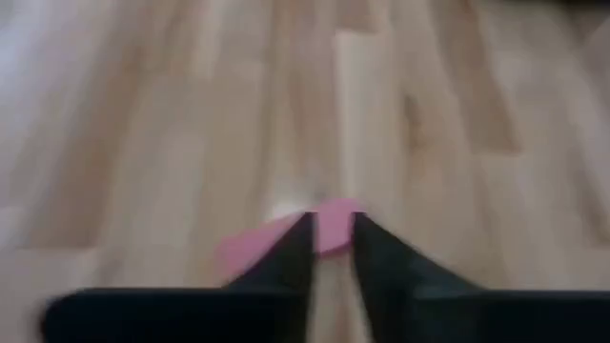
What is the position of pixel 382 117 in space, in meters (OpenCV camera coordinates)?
(0.053, -0.039, 0.214)

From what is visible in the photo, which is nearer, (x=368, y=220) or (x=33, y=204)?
(x=368, y=220)

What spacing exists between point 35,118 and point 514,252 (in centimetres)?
30.0

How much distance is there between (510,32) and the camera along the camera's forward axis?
26.7cm

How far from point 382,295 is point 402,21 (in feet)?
0.81

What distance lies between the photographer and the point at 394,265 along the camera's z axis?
0.07 metres

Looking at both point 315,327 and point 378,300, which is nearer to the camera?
point 378,300

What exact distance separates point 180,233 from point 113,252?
0.03 meters

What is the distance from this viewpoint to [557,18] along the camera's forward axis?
0.28 meters

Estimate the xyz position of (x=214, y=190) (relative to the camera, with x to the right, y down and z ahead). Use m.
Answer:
(-0.053, 0.009, 0.179)

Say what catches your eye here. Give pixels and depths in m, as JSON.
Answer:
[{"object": "pink block", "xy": [332, 225], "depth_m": 0.165}]

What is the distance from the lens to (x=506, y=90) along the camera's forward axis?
0.24 metres

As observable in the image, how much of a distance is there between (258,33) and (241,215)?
0.468 ft

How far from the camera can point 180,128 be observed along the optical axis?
0.19 meters

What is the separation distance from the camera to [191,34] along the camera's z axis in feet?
0.74

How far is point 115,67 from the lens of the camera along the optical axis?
8.13 inches

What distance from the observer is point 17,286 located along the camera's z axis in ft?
0.49
